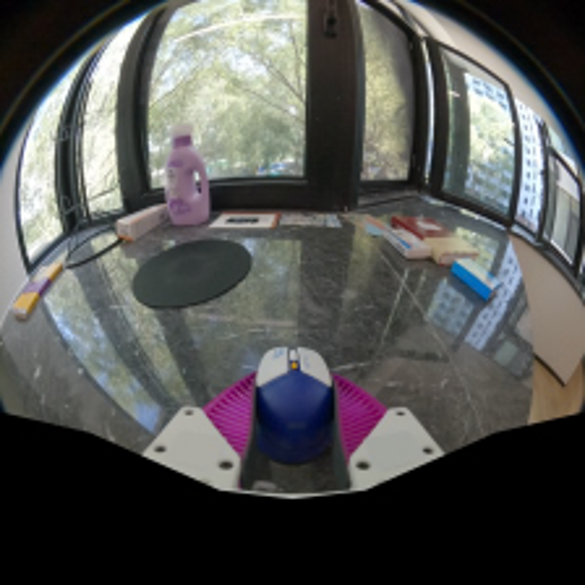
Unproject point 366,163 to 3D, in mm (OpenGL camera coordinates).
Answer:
(272, 471, -711)

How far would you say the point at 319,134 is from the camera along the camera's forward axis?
1.541 ft

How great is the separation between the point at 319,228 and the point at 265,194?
20.1 cm

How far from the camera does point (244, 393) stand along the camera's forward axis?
0.12 m

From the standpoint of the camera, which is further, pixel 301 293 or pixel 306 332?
pixel 301 293

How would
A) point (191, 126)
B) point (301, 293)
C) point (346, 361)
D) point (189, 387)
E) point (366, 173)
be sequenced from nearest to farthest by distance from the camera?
1. point (189, 387)
2. point (346, 361)
3. point (301, 293)
4. point (191, 126)
5. point (366, 173)

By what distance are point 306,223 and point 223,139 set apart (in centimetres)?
36.7

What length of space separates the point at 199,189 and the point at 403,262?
1.664 feet

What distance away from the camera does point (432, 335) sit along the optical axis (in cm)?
24.7

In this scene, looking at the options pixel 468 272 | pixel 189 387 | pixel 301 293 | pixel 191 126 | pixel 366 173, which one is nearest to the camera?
pixel 189 387

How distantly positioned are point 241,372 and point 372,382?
127 millimetres

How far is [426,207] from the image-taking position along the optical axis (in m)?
0.81

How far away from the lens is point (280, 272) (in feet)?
1.16

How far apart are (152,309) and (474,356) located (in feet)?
1.43

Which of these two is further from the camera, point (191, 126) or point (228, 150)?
point (228, 150)

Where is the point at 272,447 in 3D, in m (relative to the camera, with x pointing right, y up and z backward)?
(-0.013, -0.100, -0.121)

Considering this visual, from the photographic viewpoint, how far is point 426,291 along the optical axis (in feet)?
1.06

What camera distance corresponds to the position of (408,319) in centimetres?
27.1

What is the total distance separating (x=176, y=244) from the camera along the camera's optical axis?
0.44 meters

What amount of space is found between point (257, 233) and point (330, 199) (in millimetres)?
247

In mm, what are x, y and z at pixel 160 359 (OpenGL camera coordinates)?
(-144, -74, -212)

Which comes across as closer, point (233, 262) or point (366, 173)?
point (233, 262)

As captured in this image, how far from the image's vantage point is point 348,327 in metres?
0.26
